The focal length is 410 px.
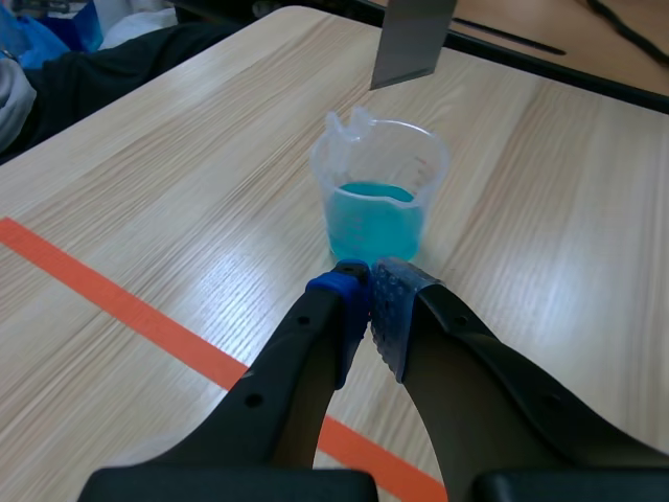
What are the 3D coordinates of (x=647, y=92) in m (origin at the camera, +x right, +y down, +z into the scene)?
(0.393, -0.212, 0.517)

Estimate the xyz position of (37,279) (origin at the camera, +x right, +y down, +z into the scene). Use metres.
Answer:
(-0.227, 0.015, 0.306)

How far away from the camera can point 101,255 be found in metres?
0.32

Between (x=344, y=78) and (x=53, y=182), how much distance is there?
13.24 inches

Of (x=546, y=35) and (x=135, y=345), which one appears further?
(x=546, y=35)

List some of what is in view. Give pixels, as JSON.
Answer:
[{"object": "blue beaker", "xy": [378, 192]}]

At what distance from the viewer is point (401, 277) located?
0.10 meters

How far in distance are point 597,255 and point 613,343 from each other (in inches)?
3.37

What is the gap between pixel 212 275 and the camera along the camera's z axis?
317 millimetres

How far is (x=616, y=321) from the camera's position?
1.017ft

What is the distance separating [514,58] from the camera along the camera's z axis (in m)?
0.57

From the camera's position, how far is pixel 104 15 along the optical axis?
7.511 feet

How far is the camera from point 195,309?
298 millimetres

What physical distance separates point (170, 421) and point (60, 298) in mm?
132

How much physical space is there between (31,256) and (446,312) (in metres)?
0.35

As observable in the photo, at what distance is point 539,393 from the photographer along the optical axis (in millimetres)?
61

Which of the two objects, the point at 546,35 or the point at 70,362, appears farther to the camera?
the point at 546,35

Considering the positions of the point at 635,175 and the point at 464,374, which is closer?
the point at 464,374
